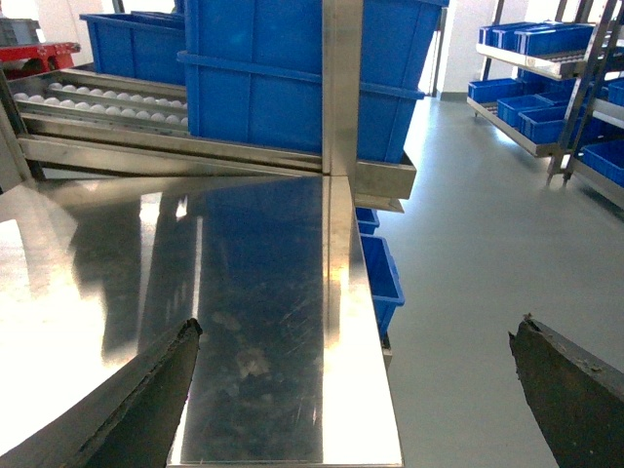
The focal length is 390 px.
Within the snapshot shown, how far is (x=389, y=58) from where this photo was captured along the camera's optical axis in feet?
2.412

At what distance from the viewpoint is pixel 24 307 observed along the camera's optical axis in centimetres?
42.5

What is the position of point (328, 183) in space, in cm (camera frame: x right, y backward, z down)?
(1.8, -74.2, -11.1)

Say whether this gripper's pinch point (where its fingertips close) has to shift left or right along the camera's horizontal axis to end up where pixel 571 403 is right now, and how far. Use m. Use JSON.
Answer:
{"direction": "right", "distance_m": 0.043}

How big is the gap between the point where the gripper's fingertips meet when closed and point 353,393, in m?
0.255

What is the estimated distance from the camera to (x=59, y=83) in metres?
1.109

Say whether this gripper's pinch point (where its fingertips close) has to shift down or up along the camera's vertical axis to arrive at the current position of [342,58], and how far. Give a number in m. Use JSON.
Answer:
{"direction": "up", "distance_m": 0.332}

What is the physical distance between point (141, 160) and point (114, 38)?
2.048 ft

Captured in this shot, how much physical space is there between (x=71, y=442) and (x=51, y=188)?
32.19 inches

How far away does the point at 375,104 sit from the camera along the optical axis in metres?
0.777

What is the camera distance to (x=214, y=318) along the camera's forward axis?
41.4 cm

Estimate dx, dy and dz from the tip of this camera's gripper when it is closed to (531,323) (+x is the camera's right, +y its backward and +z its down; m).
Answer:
(0.042, 0.010, -0.004)

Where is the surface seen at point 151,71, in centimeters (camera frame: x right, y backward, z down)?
(-51.3, -119.1, -52.6)

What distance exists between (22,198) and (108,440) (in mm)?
798

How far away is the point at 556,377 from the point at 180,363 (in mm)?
84

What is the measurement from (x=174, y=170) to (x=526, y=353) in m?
0.784

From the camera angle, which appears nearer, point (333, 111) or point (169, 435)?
point (169, 435)

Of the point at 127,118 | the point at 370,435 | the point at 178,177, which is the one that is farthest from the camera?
the point at 127,118

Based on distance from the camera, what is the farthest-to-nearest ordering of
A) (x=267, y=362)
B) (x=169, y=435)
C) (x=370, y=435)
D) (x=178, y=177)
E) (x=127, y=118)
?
(x=127, y=118)
(x=178, y=177)
(x=267, y=362)
(x=370, y=435)
(x=169, y=435)

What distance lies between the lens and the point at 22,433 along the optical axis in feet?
0.982

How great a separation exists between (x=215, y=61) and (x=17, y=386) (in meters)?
0.623

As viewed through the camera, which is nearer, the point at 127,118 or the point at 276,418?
the point at 276,418

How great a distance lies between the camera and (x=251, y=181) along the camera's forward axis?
749 millimetres

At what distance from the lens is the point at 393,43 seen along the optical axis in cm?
72.1

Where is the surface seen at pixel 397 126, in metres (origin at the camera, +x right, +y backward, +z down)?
(0.162, -0.801, -0.239)

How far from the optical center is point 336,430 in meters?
0.301
